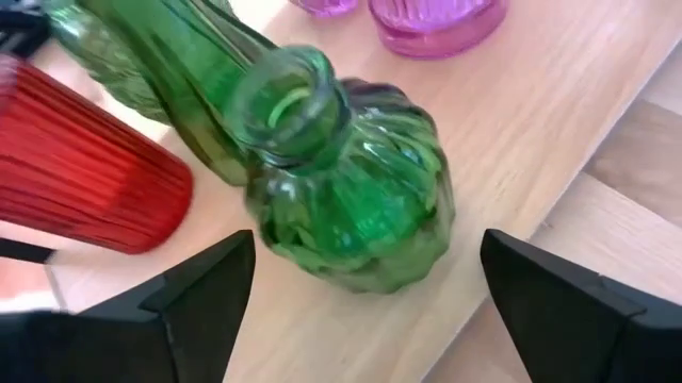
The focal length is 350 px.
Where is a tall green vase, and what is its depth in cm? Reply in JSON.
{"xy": [195, 49], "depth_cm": 13.5}
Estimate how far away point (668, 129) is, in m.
0.156
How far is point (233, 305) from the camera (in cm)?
8.9
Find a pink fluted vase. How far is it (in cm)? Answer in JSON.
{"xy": [429, 28], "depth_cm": 17.8}
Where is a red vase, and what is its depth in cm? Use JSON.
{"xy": [96, 185], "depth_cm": 17.9}
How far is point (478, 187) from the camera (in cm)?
17.0
